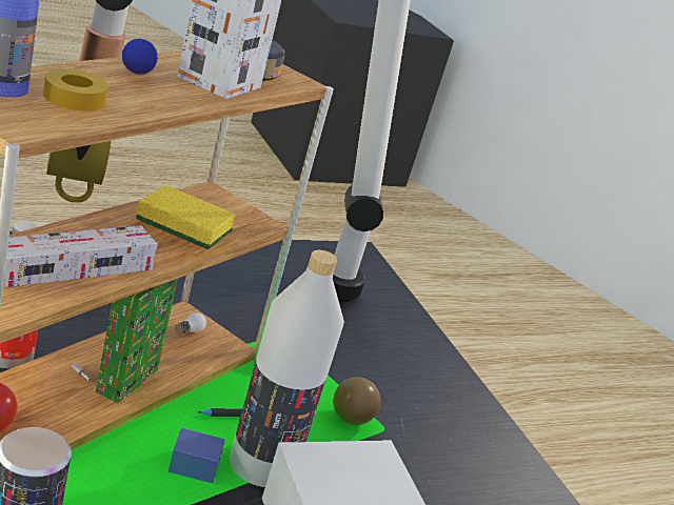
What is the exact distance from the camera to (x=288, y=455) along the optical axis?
44.43 inches

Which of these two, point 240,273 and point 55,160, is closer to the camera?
point 55,160

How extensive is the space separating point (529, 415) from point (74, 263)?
1.790 m

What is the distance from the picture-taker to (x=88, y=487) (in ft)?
3.695

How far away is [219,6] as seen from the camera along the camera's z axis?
3.517 ft

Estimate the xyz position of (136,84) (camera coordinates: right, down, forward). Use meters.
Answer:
(-0.222, -0.186, 1.073)

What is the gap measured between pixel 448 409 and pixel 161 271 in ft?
1.730

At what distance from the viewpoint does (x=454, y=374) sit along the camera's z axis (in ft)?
5.065

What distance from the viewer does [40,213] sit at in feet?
9.394

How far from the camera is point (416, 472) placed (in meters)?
1.306

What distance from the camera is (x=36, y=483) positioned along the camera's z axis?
0.980 m

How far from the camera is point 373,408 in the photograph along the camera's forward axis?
4.361 ft

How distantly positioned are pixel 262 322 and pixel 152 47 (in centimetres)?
46.7

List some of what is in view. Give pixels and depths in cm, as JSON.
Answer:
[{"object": "block", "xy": [196, 456], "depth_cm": 116.7}, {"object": "ball", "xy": [356, 401], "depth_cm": 132.0}, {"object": "bulb", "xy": [191, 324], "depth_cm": 140.6}]

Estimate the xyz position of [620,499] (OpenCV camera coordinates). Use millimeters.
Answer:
(701, 610, 2397)

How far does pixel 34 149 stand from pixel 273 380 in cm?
40.0

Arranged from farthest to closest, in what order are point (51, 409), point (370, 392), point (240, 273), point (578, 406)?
point (578, 406)
point (240, 273)
point (370, 392)
point (51, 409)

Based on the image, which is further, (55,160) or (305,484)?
(55,160)
